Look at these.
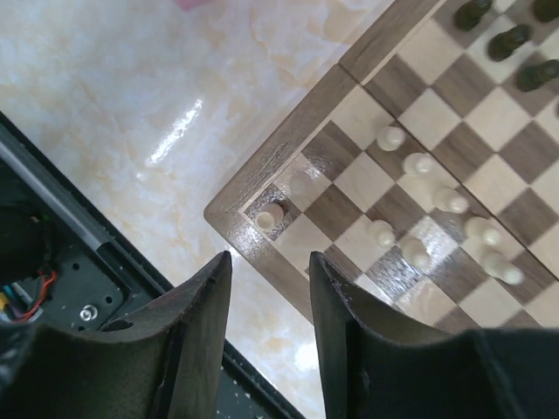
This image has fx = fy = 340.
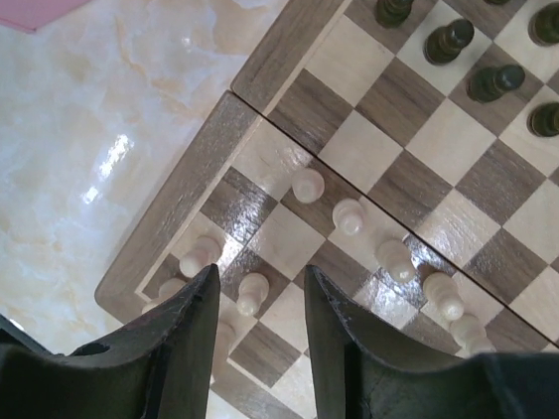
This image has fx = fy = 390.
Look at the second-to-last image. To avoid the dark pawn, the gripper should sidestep left.
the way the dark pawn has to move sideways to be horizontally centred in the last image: left.
